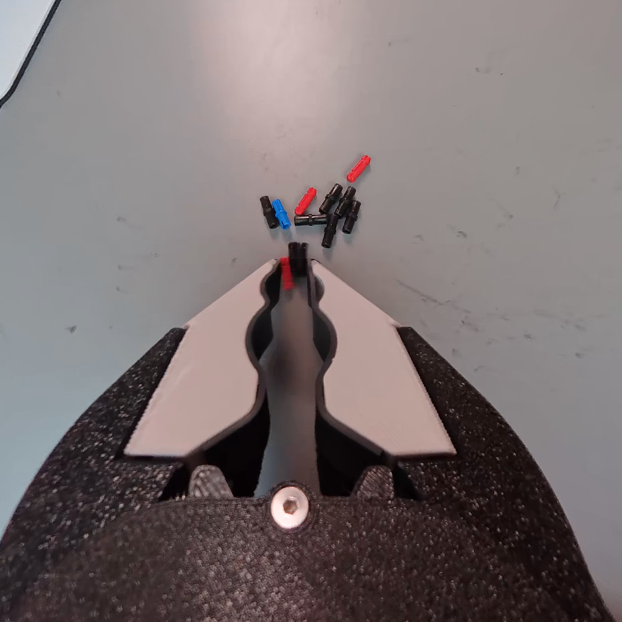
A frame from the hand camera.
### what is distance of the blue pin located at 282,215 to the camera
Tell me briefly.
0.155 m, roughly.

### i need the depth for the black pin located at 298,254
Tell me briefly.
0.154 m or so.

### How far does the camera sit from the grey table located at 499,164? Tell me briefly.
Somewhere near 0.162 m.

### depth from camera for the spot at 163,102
Answer in a sentence.
The depth is 0.171 m.

### Looking at this photo, what's the depth of the spot at 102,267? Tell me briefly.
About 0.160 m.

